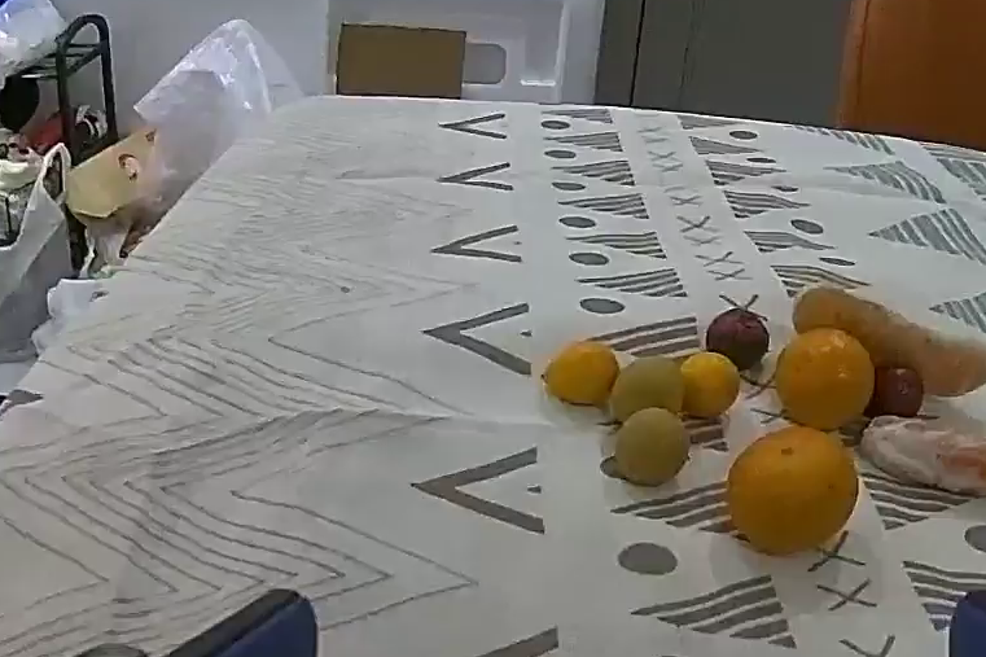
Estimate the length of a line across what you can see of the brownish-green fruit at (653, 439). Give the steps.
Actual size ≈ 2.7 cm
Endpoints: (636, 484), (666, 409)
Size in the image = √((666 - 636)² + (484 - 409)²) = 81 px
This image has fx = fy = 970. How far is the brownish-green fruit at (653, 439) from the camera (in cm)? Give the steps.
Distance from the camera = focal length × actual size / size in the image = 970 × 2.7 / 81 = 32.3 cm
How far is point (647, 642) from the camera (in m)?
0.272
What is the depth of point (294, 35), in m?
1.712
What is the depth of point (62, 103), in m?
1.531
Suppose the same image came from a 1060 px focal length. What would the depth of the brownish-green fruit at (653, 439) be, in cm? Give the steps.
Distance from the camera = focal length × actual size / size in the image = 1060 × 2.7 / 81 = 35.3 cm
